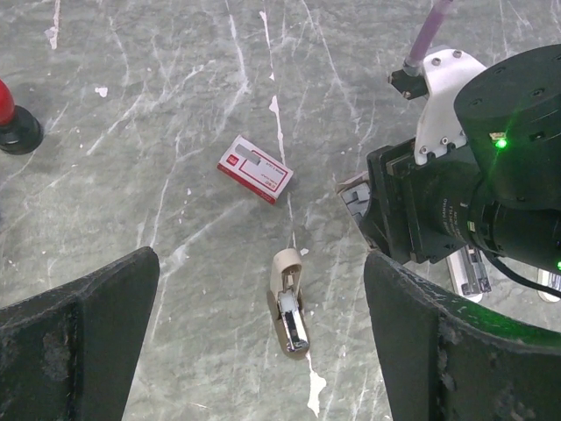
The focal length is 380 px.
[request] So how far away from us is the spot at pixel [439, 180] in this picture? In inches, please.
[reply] Maybe 10.7 inches.
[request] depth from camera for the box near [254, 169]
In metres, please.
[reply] I'd say 0.378 metres.
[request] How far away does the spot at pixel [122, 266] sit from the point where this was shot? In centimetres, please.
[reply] 11.7 centimetres, roughly.
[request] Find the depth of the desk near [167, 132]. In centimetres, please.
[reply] Close to 38.4 centimetres.
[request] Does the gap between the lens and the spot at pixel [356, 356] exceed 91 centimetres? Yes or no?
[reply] No
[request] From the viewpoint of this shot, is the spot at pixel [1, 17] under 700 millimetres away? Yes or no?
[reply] Yes
